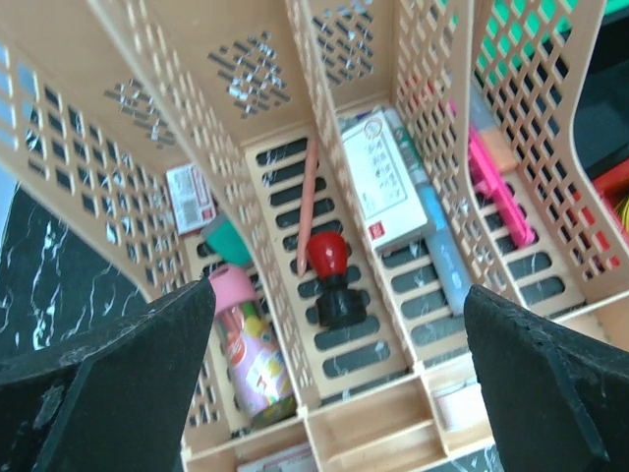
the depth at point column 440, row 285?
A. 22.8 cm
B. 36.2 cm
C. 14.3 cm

B

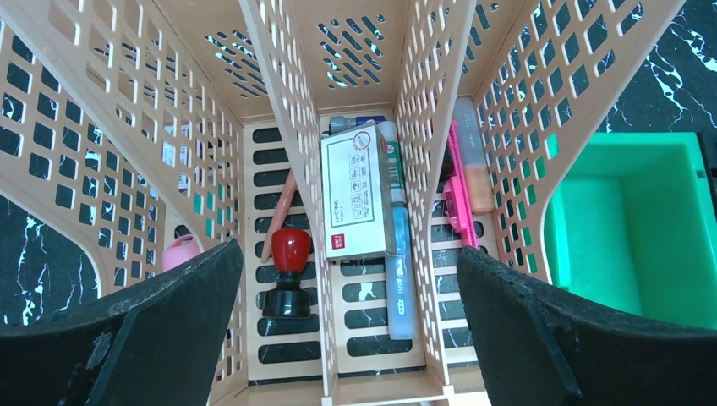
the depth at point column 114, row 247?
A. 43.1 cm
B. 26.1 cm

B

